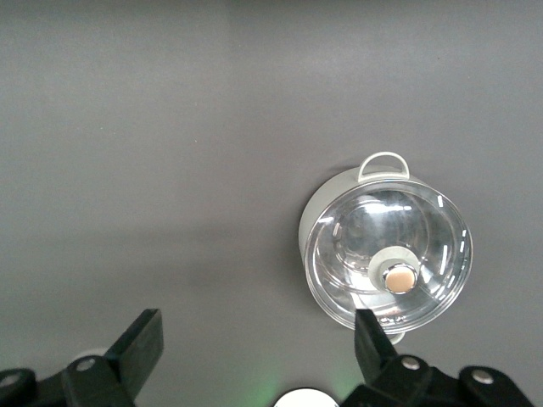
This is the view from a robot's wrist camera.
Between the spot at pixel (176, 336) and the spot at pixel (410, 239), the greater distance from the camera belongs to the spot at pixel (176, 336).
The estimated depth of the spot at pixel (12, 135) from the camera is 58cm.
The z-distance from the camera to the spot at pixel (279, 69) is 54cm.
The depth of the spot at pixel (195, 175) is 59cm.
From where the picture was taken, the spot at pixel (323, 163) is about 57cm away.
